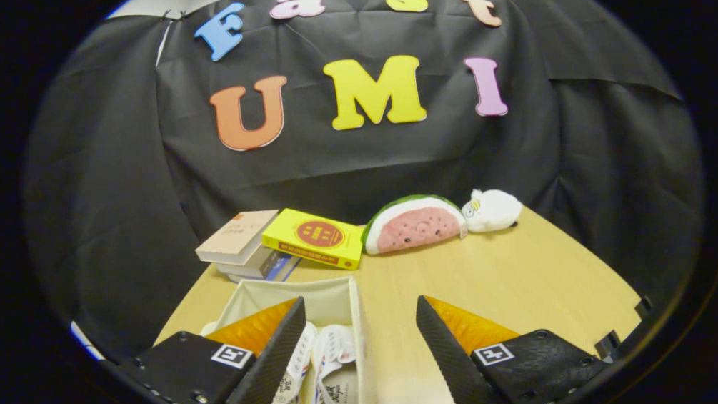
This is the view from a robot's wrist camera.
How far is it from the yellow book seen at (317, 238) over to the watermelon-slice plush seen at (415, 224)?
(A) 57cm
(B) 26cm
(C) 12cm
B

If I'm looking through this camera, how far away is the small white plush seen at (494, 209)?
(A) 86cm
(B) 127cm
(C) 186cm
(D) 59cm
D

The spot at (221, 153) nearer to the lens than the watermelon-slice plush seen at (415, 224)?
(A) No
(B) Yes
A

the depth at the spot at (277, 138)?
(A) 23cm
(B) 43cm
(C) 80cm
C

